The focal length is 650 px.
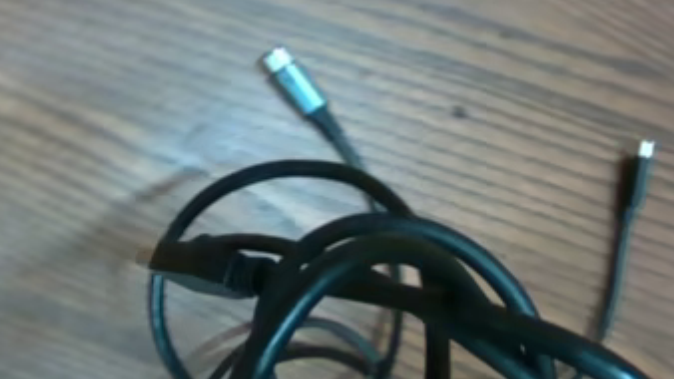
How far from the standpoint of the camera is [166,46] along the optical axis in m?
0.246

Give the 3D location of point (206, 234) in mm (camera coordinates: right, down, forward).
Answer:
(-51, 17, 245)

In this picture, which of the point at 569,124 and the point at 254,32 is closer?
the point at 254,32

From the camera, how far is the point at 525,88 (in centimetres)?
30.1

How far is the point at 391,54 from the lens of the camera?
279 mm

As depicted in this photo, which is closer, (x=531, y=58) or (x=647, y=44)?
(x=531, y=58)

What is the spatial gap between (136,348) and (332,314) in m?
0.080

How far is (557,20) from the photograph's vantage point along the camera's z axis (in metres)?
0.307

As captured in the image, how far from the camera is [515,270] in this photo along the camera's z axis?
0.297m

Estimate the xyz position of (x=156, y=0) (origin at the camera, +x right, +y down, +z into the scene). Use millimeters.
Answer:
(-69, -72, 245)

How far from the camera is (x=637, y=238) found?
0.320m

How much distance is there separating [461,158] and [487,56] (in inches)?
1.78

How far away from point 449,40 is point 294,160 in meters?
0.085

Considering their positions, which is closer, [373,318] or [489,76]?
[373,318]

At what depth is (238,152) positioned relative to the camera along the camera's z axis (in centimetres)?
25.5

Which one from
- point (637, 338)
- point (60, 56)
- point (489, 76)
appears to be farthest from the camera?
point (637, 338)

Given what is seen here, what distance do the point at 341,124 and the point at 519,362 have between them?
0.175 meters

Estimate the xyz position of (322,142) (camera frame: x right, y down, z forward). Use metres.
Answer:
(-0.007, -0.019, 0.268)

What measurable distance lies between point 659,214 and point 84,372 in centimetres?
26.5

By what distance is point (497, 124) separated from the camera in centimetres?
29.6

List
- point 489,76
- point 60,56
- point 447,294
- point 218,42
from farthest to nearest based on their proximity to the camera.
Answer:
1. point 489,76
2. point 218,42
3. point 60,56
4. point 447,294

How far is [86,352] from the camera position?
0.232 meters
